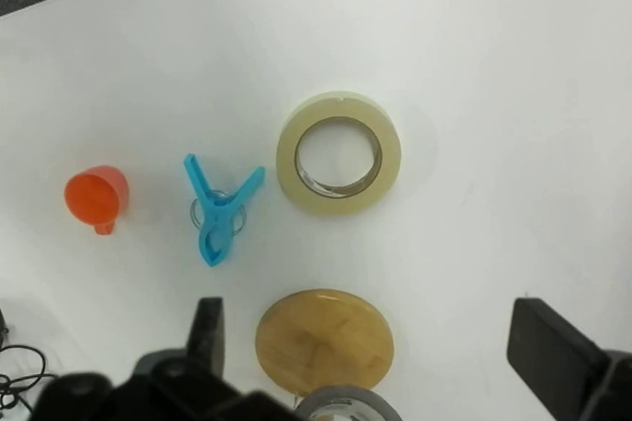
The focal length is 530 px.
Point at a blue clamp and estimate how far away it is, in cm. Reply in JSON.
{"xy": [222, 205], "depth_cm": 53.8}
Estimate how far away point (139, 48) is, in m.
0.486
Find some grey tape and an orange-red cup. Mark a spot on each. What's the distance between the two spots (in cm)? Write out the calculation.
Grey tape: pixel (351, 402), depth ≈ 44.0 cm
Orange-red cup: pixel (97, 186), depth ≈ 52.6 cm
Offset across the image ≈ 30.3 cm
Depth offset = 52.6 - 44.0 = 8.6 cm
Total distance = sqrt(offset across the image^2 + depth offset^2) = sqrt(30.3^2 + 8.6^2) = 31.5 cm
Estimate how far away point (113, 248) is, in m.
0.605
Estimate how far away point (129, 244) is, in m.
0.600
